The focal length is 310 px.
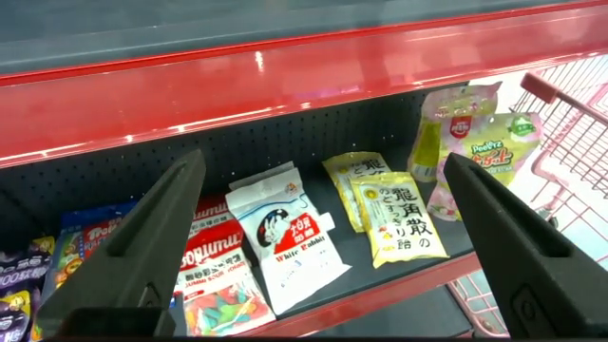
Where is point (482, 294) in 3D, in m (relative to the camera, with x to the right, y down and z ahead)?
(0.520, 0.344, 0.899)

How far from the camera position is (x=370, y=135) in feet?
2.27

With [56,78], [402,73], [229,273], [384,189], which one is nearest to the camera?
[56,78]

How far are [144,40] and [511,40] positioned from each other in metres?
0.22

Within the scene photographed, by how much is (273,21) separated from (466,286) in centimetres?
98.8

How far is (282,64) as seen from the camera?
0.16m

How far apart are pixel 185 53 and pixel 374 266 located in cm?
46.4

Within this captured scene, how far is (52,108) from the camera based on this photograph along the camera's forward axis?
142 millimetres

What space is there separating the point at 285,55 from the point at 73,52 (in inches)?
4.07

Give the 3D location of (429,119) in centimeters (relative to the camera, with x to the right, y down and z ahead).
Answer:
(22.0, -9.9, 54.1)

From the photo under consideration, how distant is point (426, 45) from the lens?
18.3 centimetres

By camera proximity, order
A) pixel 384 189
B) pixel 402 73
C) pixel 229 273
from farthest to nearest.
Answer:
pixel 384 189 → pixel 229 273 → pixel 402 73

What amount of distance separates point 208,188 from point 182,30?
486mm

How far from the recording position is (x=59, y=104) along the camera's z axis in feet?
0.47

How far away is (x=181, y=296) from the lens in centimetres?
46.8

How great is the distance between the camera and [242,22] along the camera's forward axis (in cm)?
17.3

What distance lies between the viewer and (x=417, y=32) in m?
0.18

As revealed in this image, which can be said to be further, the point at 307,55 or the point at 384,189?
the point at 384,189

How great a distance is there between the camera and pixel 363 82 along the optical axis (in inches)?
7.05

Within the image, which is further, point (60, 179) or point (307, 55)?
point (60, 179)

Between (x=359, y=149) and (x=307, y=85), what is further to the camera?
(x=359, y=149)

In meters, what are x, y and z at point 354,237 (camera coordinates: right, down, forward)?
(0.093, 0.111, 0.564)

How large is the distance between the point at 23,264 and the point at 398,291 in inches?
24.38
